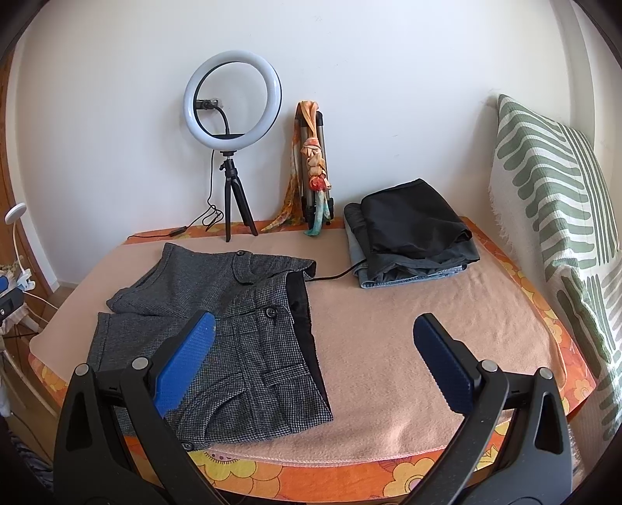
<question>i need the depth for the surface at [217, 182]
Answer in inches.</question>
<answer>25.7 in</answer>
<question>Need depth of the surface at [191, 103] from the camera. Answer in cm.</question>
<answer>45.9 cm</answer>
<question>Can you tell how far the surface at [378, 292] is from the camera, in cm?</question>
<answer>40.8 cm</answer>
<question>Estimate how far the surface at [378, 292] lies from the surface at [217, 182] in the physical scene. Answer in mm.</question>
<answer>536 mm</answer>
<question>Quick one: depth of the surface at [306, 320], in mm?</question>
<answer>347 mm</answer>
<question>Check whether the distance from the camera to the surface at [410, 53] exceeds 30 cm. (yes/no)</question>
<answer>yes</answer>
